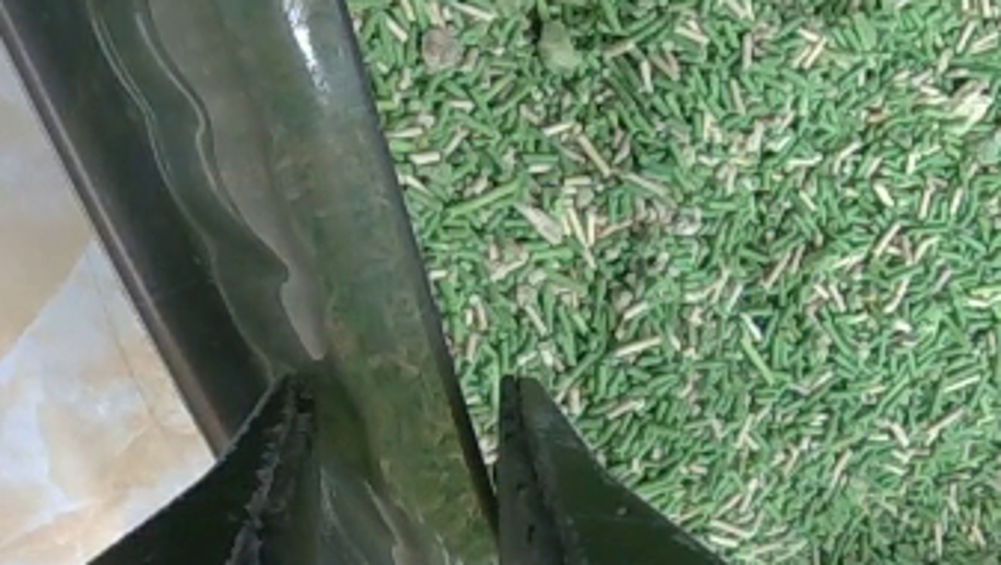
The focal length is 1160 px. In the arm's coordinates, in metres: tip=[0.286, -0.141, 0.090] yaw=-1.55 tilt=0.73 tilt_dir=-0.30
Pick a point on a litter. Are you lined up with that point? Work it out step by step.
Litter: at (871, 203)
Going straight down, the gripper lands at: (417, 409)
Offset right in the picture ≈ 0.108 m
Offset up in the picture ≈ 0.015 m
Picture right, in the arm's axes = (cos(yaw), sin(yaw)) = (cos(-1.55), sin(-1.55)) = (0.021, -1.000)
Picture up, in the arm's axes = (-sin(yaw), cos(yaw)) = (1.000, 0.021)
Move = offset right × picture right + offset up × picture up = 0.108 × (0.021, -1.000) + 0.015 × (1.000, 0.021) = (0.017, -0.108) m
New position = tip + move = (0.286, -0.141) + (0.017, -0.108) = (0.303, -0.249) m
Length of the move = √(0.017² + (-0.108)²) = 0.109 m
Lined up (within 0.02 m)? 0.109 ≥ 0.02, so no
